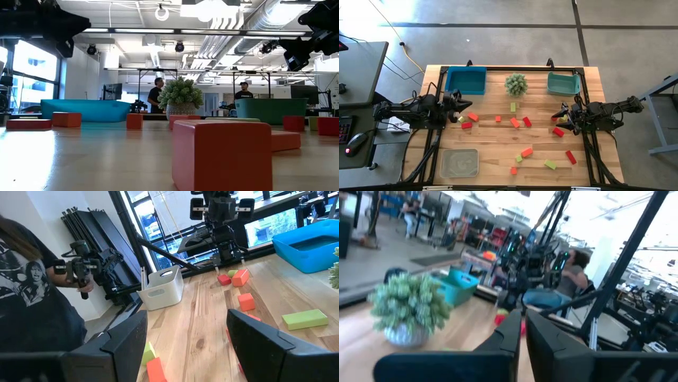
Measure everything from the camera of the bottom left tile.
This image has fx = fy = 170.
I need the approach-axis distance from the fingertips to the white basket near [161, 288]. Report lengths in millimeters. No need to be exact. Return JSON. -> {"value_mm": 412}
